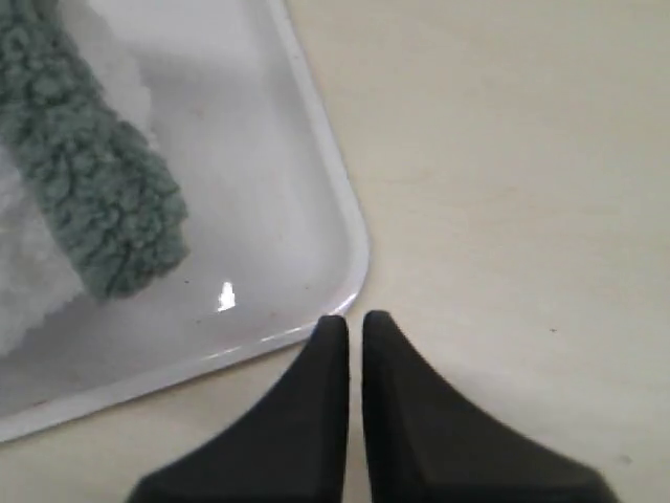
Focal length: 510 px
distance from camera to pixel (605, 165)? Use cm.
Answer: 19.7 cm
Estimate the camera's range to pixel (285, 138). Use cm.
Answer: 20.8 cm
Estimate the true distance between pixel (534, 19) and pixel (257, 328). Use cm.
Answer: 17.2 cm
Now determine: pixel (429, 424) or pixel (534, 19), which is farther from the camera?
Answer: Pixel (534, 19)
Compute the depth of pixel (257, 328) in camera coordinates. Use cm.
Answer: 18.5 cm
Please tell me the depth of pixel (516, 151) as seen from the camera. Use cm.
Answer: 20.2 cm
